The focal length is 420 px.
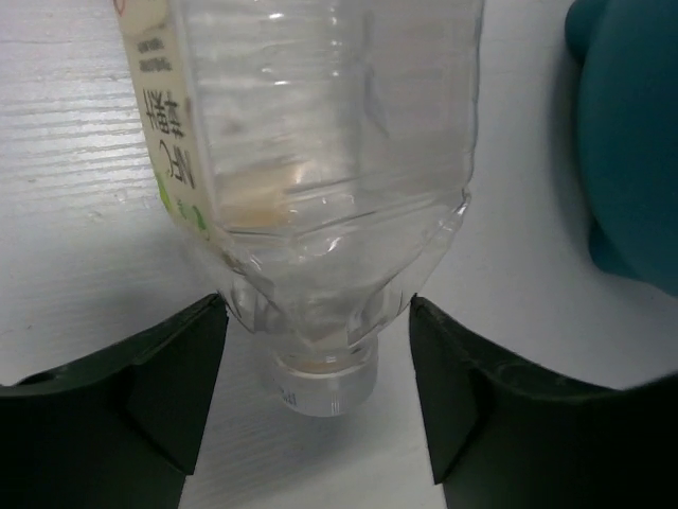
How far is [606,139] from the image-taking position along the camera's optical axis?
0.175 metres

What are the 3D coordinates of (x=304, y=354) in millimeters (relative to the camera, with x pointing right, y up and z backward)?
(-9, -32, -137)

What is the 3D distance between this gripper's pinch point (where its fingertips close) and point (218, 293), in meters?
0.039

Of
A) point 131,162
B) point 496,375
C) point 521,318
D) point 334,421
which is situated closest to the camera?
point 496,375

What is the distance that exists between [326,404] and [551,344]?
0.490 feet

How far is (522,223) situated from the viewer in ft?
0.685

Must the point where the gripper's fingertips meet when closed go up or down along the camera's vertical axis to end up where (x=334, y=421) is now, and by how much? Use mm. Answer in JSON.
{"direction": "down", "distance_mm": 57}

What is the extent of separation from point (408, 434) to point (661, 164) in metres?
0.157

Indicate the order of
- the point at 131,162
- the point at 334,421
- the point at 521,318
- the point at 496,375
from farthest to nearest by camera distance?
the point at 521,318, the point at 334,421, the point at 131,162, the point at 496,375

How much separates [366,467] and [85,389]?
0.527 ft

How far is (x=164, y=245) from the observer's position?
0.154 meters

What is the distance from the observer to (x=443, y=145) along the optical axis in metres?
0.187

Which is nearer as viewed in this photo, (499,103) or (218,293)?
(218,293)

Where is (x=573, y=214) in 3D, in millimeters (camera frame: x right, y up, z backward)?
(129, 23, -219)

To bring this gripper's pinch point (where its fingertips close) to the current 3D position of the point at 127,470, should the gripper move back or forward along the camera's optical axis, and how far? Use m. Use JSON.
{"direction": "back", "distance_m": 0.065}

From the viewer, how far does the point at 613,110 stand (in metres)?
0.169

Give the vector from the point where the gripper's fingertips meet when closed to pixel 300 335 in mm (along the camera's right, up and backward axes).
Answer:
(-5, -8, 14)

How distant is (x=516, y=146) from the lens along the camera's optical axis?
20.1cm

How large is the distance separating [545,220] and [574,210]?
0.067 feet

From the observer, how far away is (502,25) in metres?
0.189

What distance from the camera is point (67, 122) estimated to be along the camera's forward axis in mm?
139

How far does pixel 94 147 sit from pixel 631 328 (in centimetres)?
29.4

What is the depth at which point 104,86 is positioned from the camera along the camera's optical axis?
0.461 feet

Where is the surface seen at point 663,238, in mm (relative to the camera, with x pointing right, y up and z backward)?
(136, 8, -168)

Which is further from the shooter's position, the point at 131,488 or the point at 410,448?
the point at 410,448

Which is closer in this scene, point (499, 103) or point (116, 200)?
point (116, 200)
